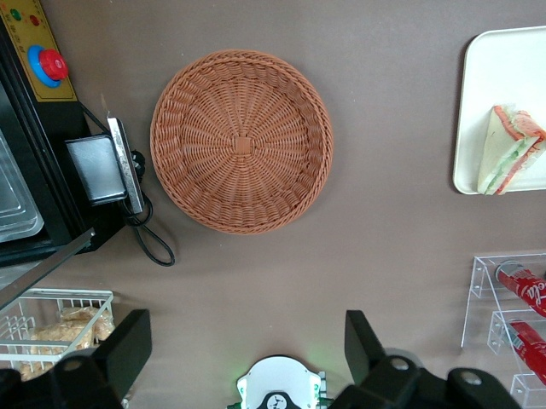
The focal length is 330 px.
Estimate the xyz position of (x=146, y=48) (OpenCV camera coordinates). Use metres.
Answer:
(-0.208, -0.260, 0.531)

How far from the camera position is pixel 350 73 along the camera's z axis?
0.540 meters

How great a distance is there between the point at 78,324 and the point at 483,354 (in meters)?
0.859

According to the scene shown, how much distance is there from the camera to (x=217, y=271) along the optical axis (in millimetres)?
665

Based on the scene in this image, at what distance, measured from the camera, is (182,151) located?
0.571m

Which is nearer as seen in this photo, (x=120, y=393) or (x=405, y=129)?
(x=120, y=393)

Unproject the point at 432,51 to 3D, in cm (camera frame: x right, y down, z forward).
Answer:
(25.2, -25.3, 52.8)

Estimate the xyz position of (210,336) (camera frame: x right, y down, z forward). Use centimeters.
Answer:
(-14.2, 27.7, 71.8)

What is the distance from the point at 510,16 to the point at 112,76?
0.640 metres

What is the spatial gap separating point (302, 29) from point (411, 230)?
0.406 metres

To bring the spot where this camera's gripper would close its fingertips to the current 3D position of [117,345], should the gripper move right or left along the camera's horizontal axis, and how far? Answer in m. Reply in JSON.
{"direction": "left", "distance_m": 0.044}

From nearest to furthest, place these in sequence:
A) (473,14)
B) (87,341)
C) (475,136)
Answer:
(473,14) < (475,136) < (87,341)

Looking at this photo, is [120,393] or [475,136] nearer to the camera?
[120,393]

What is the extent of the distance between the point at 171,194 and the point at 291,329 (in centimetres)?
38.4

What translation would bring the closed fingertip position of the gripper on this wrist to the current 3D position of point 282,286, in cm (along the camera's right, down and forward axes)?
(2.7, 10.6, 51.1)

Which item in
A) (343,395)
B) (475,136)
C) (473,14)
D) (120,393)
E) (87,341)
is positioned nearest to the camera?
(343,395)

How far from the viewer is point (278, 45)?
52.7 cm

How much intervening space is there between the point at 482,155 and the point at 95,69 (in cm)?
67.3

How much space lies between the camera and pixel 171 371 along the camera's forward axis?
753 mm

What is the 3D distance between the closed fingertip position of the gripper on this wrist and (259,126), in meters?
0.432

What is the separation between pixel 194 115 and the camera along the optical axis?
0.551 metres

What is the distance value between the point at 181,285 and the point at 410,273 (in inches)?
18.30

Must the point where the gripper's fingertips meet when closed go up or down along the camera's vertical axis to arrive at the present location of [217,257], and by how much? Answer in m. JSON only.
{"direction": "down", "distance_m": 0.044}

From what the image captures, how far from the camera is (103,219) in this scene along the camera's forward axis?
0.552 meters

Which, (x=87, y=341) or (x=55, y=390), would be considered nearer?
(x=55, y=390)

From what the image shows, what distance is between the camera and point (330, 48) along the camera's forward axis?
52.8cm

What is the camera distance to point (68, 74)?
0.545 meters
